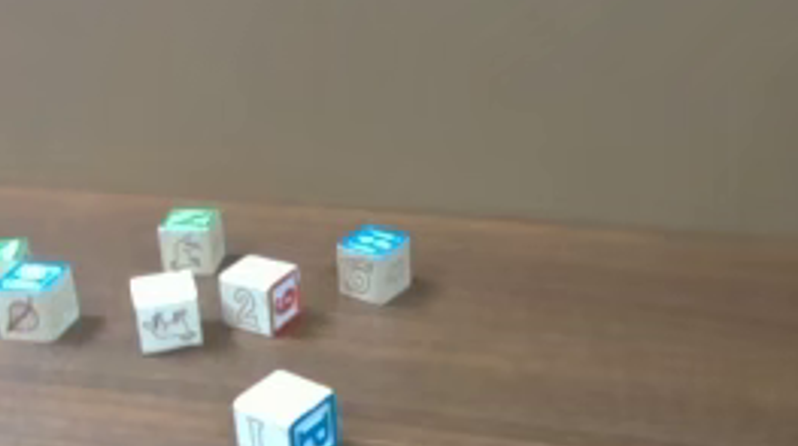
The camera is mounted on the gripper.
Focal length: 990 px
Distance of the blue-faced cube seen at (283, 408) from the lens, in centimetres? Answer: 40.0 centimetres
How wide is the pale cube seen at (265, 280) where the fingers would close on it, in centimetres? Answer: 3.9 centimetres
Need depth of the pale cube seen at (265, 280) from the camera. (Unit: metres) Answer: 0.503 metres
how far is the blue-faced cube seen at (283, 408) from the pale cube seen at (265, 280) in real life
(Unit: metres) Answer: 0.118 metres
